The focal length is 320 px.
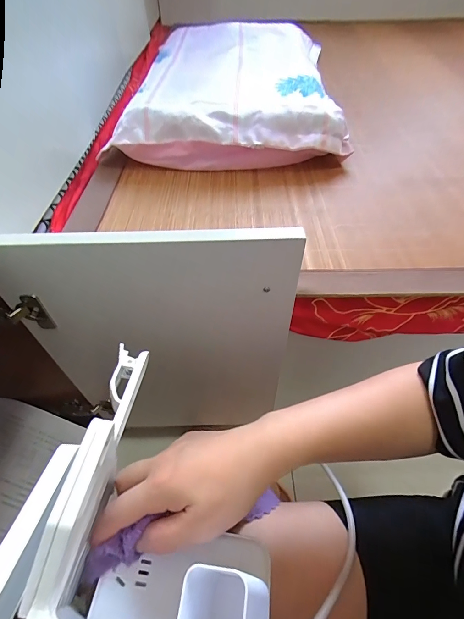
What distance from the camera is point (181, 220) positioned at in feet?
1.557

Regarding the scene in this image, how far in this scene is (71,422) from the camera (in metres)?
0.571

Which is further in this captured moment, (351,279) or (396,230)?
(396,230)

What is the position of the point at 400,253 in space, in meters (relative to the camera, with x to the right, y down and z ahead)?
(0.228, -0.076, 0.438)

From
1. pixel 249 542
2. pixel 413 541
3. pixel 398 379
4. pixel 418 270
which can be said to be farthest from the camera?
pixel 418 270

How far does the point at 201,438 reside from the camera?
0.264m

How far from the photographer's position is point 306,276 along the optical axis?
412 mm

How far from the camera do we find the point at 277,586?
0.272 m

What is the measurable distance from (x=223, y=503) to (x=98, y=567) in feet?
0.337

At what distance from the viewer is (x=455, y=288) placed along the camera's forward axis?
39.6 centimetres

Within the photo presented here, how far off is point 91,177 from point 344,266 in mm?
425

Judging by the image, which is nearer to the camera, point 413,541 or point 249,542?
point 249,542

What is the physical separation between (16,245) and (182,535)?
285mm

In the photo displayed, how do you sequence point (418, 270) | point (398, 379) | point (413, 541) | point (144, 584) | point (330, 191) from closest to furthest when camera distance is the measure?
point (144, 584), point (398, 379), point (413, 541), point (418, 270), point (330, 191)

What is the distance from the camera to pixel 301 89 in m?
0.553

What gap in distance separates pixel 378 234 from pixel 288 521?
1.274ft

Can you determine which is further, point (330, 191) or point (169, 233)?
point (330, 191)

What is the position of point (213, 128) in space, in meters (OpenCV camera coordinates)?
(-0.029, -0.288, 0.514)

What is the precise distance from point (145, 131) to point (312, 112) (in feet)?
0.886

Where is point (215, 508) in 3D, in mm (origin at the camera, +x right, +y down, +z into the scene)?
(-11, 136, 221)

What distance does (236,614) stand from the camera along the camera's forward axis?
0.660ft

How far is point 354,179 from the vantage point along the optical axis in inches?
22.33

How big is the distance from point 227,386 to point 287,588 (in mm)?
310
